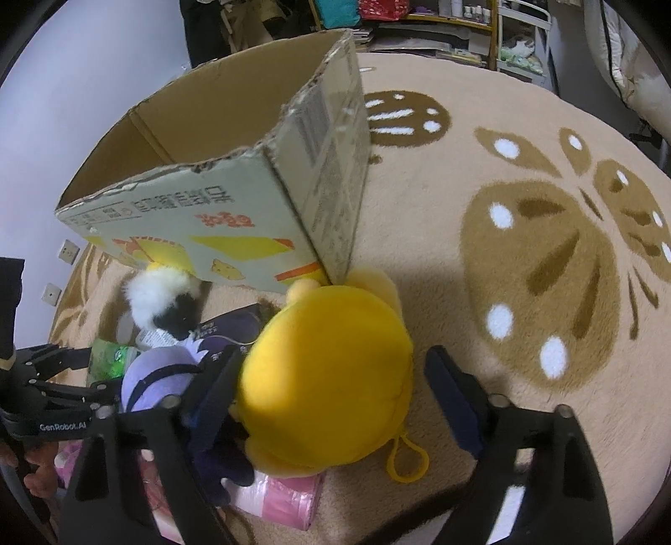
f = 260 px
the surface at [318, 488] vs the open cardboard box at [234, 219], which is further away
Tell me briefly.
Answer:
The surface at [318, 488] is further away.
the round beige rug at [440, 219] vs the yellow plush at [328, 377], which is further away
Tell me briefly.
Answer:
The round beige rug is further away.
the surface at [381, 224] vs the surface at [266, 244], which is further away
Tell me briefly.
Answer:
The surface at [381, 224] is further away.
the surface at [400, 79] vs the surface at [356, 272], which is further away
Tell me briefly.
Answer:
The surface at [400, 79] is further away.
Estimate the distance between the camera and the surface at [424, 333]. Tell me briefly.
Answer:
Somewhere near 14.0 cm.
